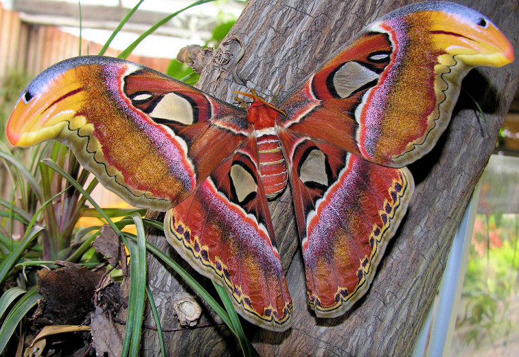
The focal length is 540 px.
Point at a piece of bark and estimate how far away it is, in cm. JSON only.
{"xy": [67, 294], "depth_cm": 27.4}
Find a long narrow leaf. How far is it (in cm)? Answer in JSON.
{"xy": [139, 283], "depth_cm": 24.1}
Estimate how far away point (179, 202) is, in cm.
25.9
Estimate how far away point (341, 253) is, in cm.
26.3
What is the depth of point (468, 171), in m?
0.30
